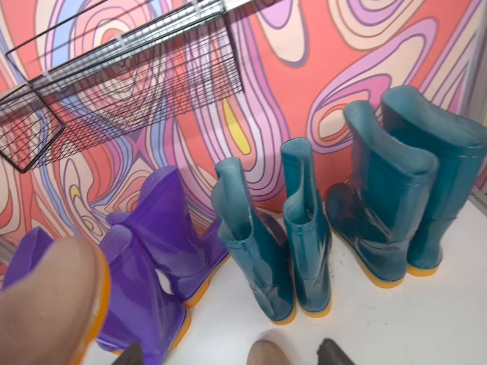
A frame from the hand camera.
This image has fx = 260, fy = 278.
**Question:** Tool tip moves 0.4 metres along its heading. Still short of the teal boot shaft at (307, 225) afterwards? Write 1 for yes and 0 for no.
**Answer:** 0

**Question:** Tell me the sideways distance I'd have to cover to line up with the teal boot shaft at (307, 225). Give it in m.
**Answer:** 0.079 metres to the right

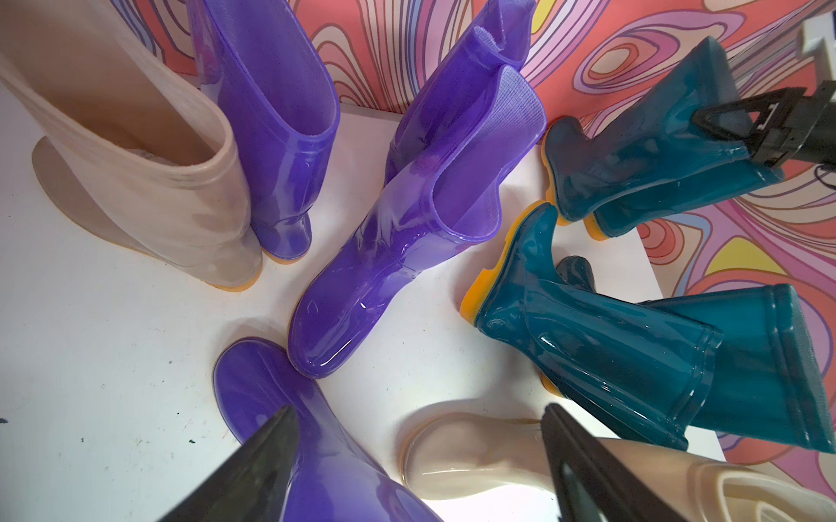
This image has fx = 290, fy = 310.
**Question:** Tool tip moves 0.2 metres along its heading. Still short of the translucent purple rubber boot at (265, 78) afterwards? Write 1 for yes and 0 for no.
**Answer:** 0

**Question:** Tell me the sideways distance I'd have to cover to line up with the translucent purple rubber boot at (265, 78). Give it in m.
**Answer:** 0.082 metres to the left

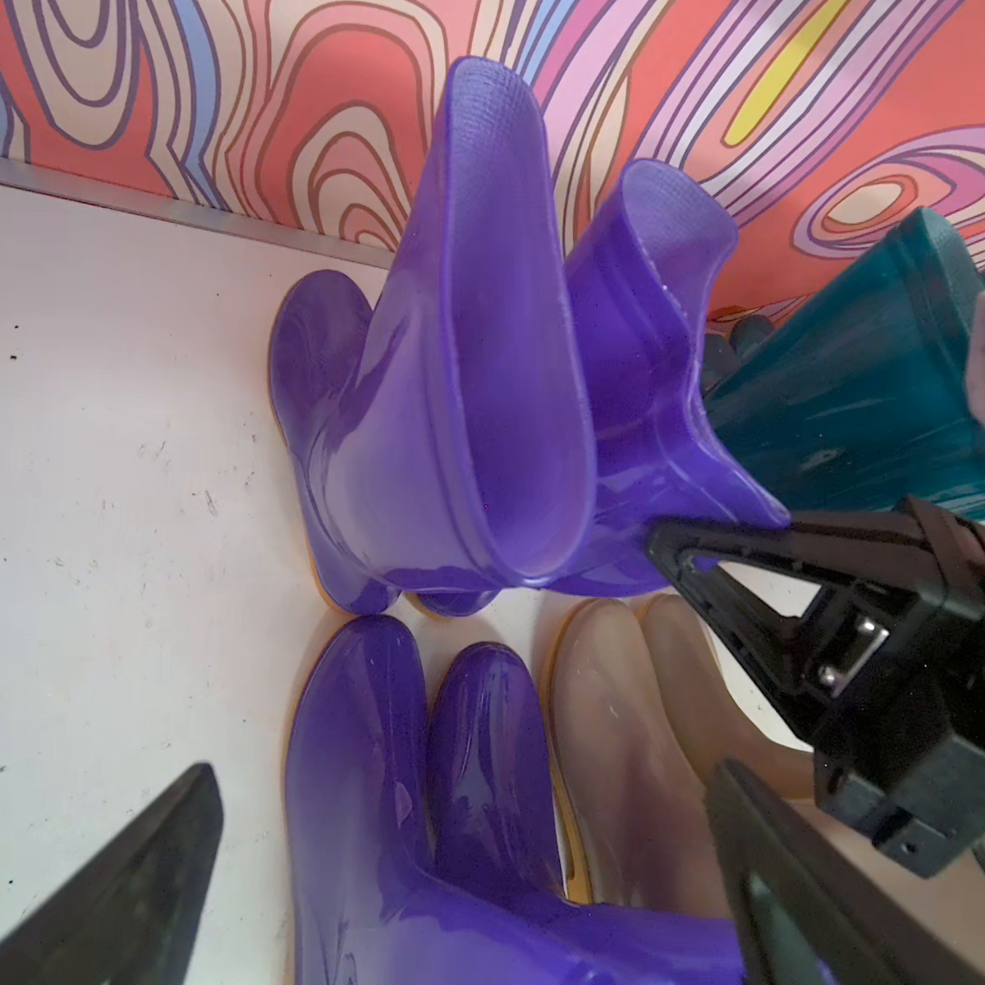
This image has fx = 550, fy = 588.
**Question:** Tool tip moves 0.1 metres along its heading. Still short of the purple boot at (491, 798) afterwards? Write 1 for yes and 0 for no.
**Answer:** 1

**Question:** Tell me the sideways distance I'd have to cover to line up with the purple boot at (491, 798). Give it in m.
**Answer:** 0.016 metres to the right

